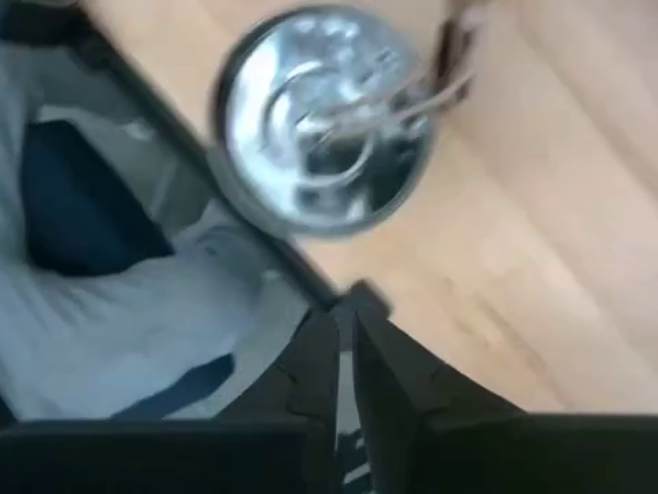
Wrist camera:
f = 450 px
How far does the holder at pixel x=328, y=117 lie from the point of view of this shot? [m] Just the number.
0.141
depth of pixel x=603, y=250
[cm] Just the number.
22.3
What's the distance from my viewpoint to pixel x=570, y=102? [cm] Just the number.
20.4
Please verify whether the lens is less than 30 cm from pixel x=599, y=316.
Yep
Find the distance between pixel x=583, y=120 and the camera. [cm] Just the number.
20.5
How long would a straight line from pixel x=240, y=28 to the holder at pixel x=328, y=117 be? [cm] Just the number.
11.5
